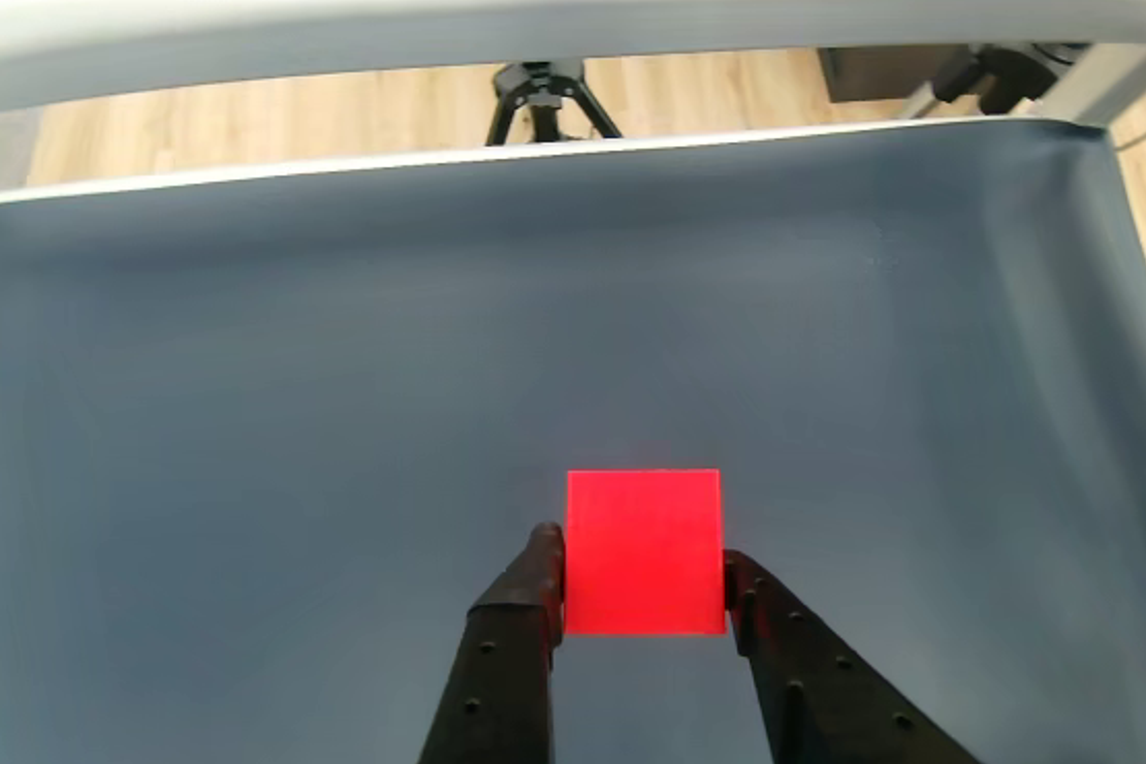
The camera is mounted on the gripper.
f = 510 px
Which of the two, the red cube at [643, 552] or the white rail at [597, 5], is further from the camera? The more distant is the white rail.
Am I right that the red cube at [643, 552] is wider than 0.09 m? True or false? false
